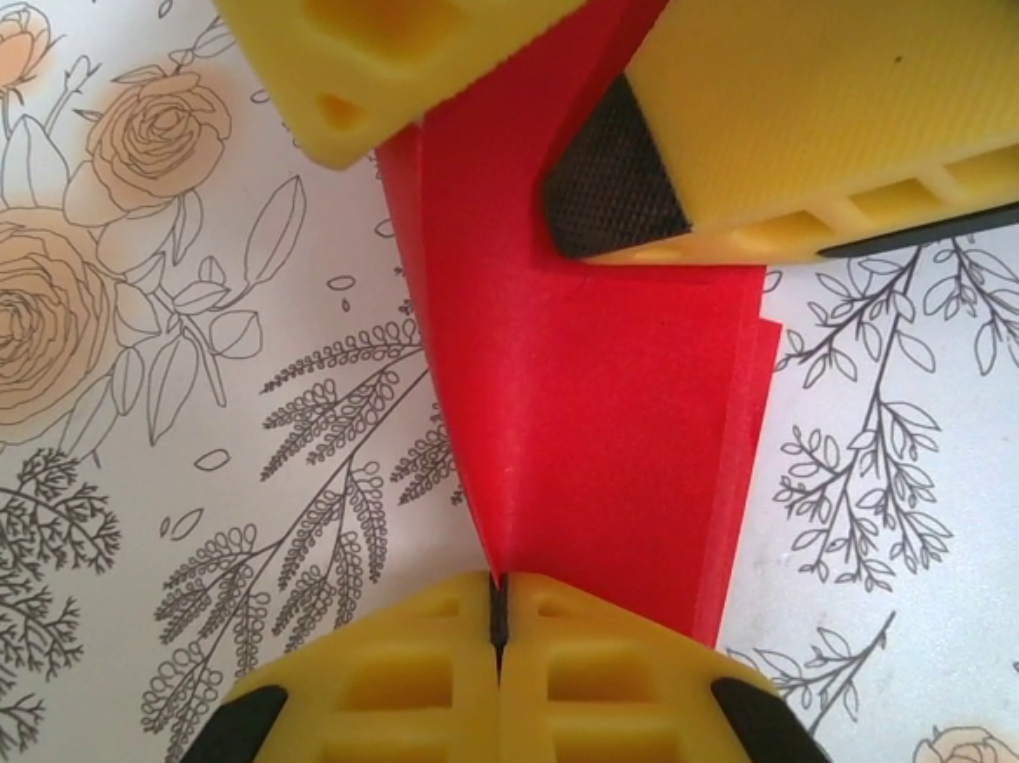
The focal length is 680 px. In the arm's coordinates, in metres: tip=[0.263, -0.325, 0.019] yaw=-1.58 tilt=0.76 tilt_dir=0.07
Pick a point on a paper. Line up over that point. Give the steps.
Paper: pixel (249, 486)
Where the gripper would land: (501, 605)
Error right in the picture ~ -0.038 m
Error up in the picture ~ 0.018 m
Picture right, in the arm's axes = (cos(yaw), sin(yaw)) = (cos(-1.58), sin(-1.58)) = (-0.009, -1.000)
Picture up, in the arm's axes = (-sin(yaw), cos(yaw)) = (1.000, -0.009)
Move = error right * picture right + error up * picture up = -0.038 * (-0.009, -1.000) + 0.018 * (1.000, -0.009) = (0.018, 0.038) m
New position = tip + move = (0.263, -0.325) + (0.018, 0.038) = (0.281, -0.287) m
Length of the move = sqrt(0.018**2 + 0.038**2) = 0.042 m
Lined up before moving (within 0.02 m)? 0.042 >= 0.02, so no
